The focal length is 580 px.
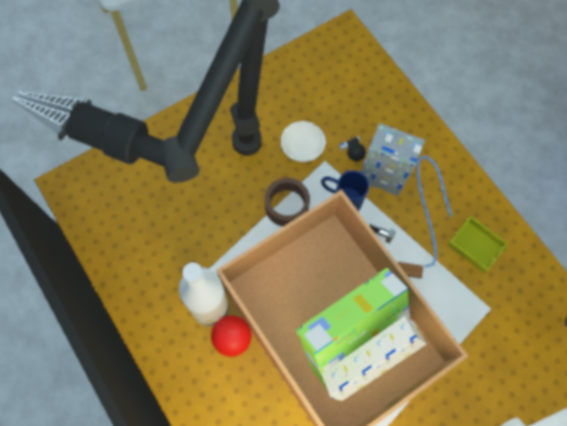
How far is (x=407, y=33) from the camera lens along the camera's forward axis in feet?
7.365

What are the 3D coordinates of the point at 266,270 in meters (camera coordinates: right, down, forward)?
(-0.037, 0.124, 1.235)

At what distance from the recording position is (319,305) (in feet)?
3.974

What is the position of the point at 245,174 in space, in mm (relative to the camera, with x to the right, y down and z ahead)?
(-85, -87, 1317)

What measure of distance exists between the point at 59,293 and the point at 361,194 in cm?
65.3

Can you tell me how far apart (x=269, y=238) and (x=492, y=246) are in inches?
19.79

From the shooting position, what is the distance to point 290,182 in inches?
49.56

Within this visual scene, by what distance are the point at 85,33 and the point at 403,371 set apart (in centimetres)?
175.1

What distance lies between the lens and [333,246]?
125.8 cm

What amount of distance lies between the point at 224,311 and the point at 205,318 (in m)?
0.052

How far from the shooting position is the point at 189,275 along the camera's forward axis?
924 mm

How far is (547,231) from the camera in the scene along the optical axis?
1976 mm

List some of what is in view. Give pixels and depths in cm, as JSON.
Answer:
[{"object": "box", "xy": [372, 358], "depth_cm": 101.8}, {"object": "bowl", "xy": [302, 140], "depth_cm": 134.4}]

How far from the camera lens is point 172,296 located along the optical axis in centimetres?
121.4

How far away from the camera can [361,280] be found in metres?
1.232
